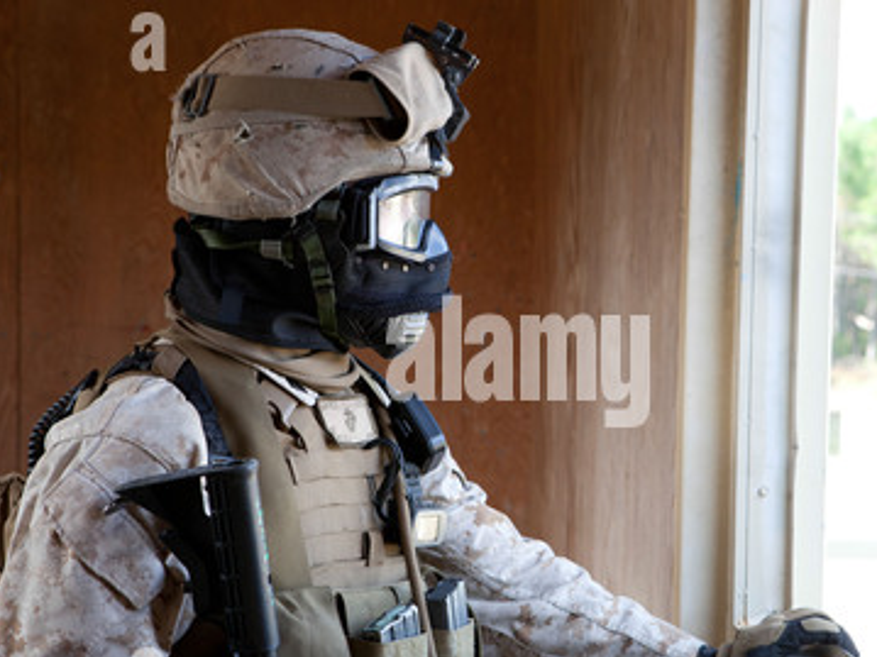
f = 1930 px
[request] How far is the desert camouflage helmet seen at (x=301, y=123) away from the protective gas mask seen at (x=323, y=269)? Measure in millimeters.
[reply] 147
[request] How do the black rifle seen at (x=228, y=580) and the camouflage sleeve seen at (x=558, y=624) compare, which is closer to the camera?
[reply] black rifle
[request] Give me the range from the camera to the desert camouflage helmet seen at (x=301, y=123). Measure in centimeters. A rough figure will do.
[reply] 192
